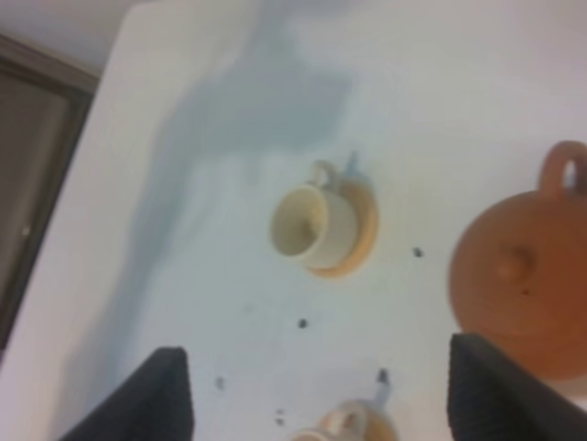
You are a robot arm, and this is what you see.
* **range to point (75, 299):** 632 millimetres
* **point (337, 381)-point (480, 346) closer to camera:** point (480, 346)
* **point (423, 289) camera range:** 345 millimetres
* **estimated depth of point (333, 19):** 455 millimetres
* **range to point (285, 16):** 497 millimetres
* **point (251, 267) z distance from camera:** 452 millimetres
